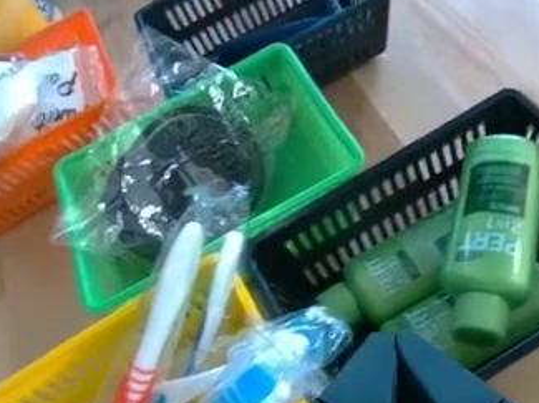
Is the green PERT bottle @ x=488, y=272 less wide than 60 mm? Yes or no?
yes
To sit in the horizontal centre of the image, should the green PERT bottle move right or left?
left
